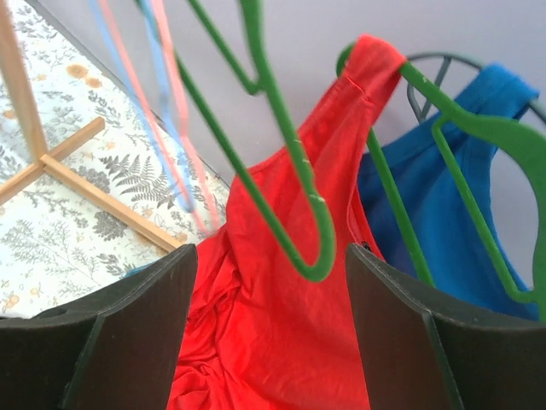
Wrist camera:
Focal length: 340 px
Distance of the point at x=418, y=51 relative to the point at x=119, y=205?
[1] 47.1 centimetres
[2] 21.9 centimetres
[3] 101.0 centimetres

1

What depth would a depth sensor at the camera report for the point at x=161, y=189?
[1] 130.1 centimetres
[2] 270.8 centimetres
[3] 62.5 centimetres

3

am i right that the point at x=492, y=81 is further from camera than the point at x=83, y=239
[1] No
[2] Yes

1

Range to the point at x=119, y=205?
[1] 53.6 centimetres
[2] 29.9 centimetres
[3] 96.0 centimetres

1

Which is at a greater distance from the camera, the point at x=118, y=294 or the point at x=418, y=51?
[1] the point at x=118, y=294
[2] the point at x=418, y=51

2

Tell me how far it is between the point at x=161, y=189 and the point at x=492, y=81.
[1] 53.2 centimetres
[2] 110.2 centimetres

1

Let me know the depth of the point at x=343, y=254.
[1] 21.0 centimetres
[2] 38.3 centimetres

2

